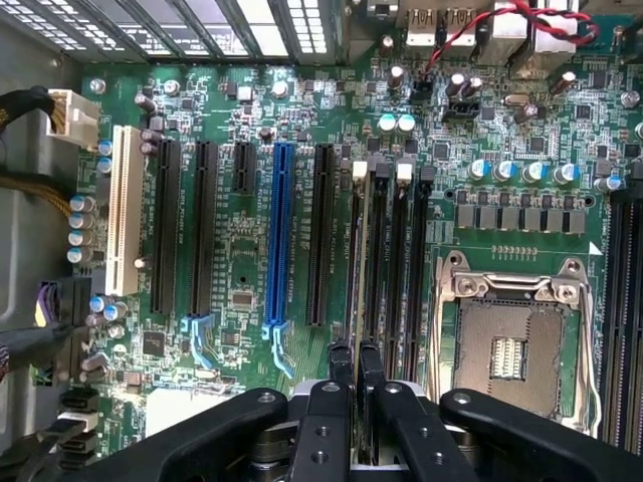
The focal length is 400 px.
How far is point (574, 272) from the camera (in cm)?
19.0
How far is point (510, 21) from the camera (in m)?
0.166
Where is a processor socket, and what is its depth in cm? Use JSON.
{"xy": [513, 352], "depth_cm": 19.2}
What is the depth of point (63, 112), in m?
0.186
